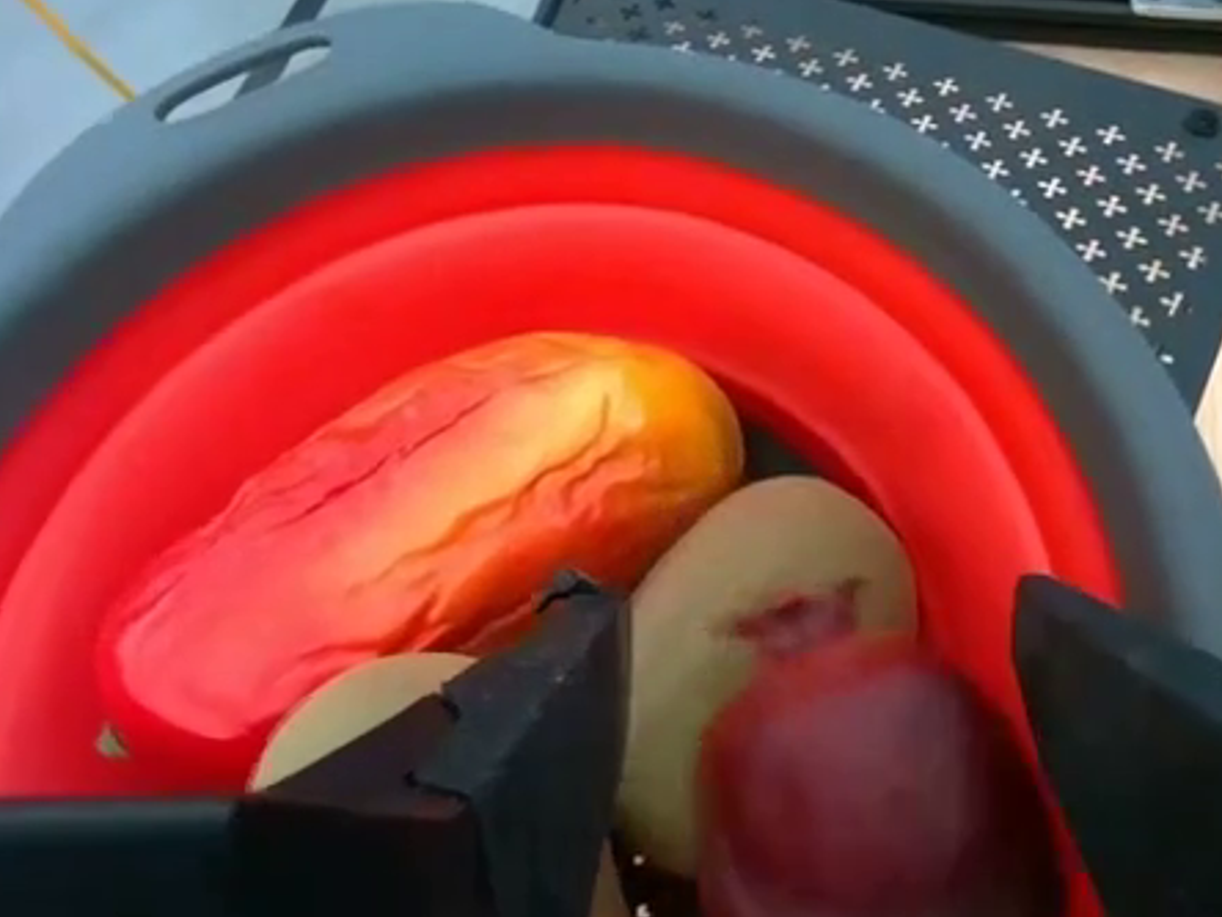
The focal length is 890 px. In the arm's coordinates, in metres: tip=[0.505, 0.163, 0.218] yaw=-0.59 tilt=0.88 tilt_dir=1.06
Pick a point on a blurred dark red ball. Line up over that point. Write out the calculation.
Blurred dark red ball: pixel (868, 791)
Where the gripper would land: (822, 667)
Error right in the picture ~ 0.004 m
Error up in the picture ~ -0.022 m
Picture right, in the arm's axes = (cos(yaw), sin(yaw)) = (cos(-0.59), sin(-0.59)) = (0.831, -0.556)
Picture up, in the arm's axes = (-sin(yaw), cos(yaw)) = (0.556, 0.831)
Move = error right * picture right + error up * picture up = 0.004 * (0.831, -0.556) + (-0.022) * (0.556, 0.831) = (-0.009, -0.021) m
Goal = tip + move = (0.505, 0.163) + (-0.009, -0.021) = (0.496, 0.142) m
Length of the move = sqrt((-0.009)**2 + (-0.021)**2) = 0.023 m
Lined up to begin with (within 0.02 m)? 0.023 >= 0.02, so no
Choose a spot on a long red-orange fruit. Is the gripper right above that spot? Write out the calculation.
Long red-orange fruit: pixel (425, 543)
Where the gripper would land: (822, 667)
Error right in the picture ~ -0.063 m
Error up in the picture ~ 0.020 m
Picture right, in the arm's axes = (cos(yaw), sin(yaw)) = (cos(-0.59), sin(-0.59)) = (0.831, -0.556)
Picture up, in the arm's axes = (-sin(yaw), cos(yaw)) = (0.556, 0.831)
Move = error right * picture right + error up * picture up = -0.063 * (0.831, -0.556) + 0.020 * (0.556, 0.831) = (-0.041, 0.052) m
Goal = tip + move = (0.505, 0.163) + (-0.041, 0.052) = (0.464, 0.215) m
Length of the move = sqrt((-0.041)**2 + 0.052**2) = 0.066 m
Lined up (within 0.02 m)? 0.066 >= 0.02, so no
